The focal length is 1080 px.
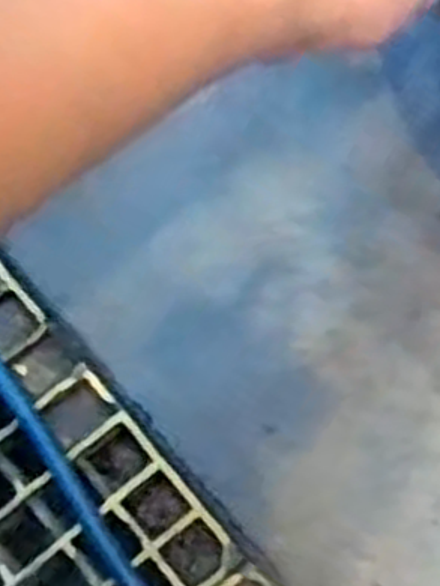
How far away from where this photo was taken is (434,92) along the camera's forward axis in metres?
0.709

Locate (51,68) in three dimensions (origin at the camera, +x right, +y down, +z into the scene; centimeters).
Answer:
(-5.0, -6.7, 34.4)

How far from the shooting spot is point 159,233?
712mm

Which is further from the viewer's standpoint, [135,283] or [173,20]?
[135,283]

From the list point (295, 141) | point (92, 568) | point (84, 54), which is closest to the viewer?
point (84, 54)

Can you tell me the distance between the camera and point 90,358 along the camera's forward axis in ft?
2.250

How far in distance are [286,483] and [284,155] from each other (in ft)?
0.693

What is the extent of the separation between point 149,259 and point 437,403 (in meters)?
0.205

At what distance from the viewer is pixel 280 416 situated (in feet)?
2.188

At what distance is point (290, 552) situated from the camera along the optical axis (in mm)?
642

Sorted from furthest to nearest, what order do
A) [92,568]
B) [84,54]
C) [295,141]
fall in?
[295,141]
[92,568]
[84,54]

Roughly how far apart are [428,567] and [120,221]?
0.293m

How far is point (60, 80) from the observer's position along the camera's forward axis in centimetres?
34.7

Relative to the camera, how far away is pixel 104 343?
2.253ft

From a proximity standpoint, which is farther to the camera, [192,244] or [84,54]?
[192,244]

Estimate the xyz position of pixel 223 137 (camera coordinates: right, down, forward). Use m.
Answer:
(0.003, -0.100, 0.721)

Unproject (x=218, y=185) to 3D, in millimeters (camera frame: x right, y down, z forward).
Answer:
(0, -68, 714)

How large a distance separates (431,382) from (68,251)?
0.246 m

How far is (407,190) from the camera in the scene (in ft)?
2.264

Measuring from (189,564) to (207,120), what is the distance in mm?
286

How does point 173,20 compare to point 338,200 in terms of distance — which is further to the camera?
point 338,200

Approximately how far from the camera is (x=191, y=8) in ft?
1.248

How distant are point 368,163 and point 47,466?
0.276 meters
